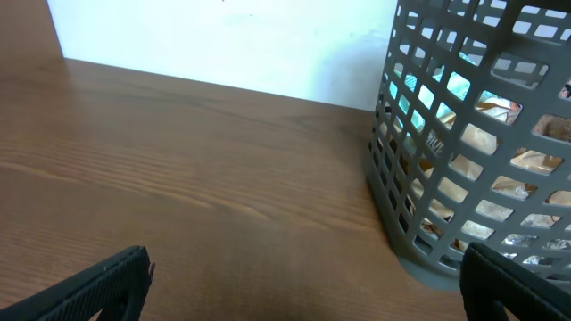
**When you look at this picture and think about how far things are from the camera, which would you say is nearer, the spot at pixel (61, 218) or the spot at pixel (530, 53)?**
The spot at pixel (530, 53)

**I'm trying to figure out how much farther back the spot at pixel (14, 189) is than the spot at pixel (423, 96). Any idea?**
About 0.050 m

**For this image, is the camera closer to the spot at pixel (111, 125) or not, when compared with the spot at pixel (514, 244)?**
No

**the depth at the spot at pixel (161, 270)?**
About 0.258 m

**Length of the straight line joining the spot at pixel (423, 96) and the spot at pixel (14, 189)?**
About 0.427 m

